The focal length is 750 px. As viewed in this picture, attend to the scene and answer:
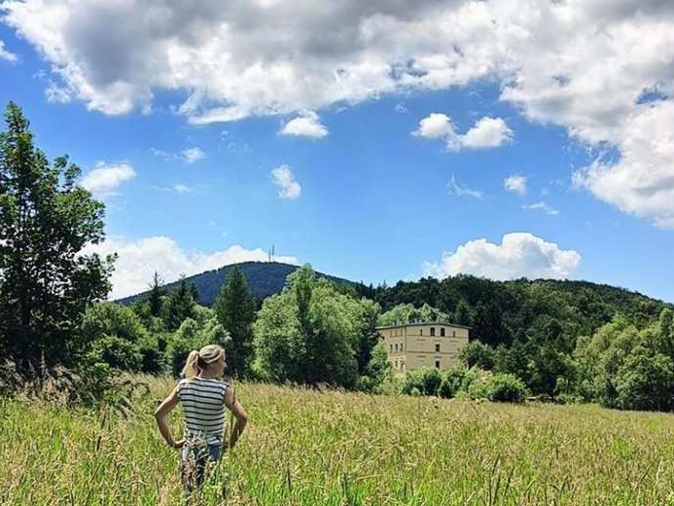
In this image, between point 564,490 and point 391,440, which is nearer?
point 564,490

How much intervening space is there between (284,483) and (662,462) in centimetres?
478

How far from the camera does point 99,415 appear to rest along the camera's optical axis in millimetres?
10426

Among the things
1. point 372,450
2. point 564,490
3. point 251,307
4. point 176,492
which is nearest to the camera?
point 176,492

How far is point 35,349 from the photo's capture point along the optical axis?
40.4 feet

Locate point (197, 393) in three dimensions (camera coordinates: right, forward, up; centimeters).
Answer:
(-128, 700, -132)

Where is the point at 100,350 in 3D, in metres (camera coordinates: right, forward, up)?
(-3.95, 12.83, -1.67)

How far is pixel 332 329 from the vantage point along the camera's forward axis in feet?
219

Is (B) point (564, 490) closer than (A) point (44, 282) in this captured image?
Yes

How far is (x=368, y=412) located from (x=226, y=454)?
5.16 metres

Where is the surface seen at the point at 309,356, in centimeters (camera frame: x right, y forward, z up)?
(-227, 6567, -917)

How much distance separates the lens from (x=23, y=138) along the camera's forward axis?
42.2ft

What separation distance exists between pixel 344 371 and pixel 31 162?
5613 centimetres

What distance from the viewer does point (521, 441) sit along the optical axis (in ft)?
33.9

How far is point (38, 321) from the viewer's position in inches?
490

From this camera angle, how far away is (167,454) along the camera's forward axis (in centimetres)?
739

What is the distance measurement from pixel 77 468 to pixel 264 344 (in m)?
60.9

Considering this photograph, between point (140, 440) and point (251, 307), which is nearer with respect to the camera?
point (140, 440)

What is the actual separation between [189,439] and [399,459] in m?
2.49

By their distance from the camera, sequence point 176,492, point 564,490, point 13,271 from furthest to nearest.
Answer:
point 13,271 → point 564,490 → point 176,492

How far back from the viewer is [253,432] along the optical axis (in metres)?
9.23

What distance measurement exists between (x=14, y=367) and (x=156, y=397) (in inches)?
95.3

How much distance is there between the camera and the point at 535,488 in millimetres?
6017
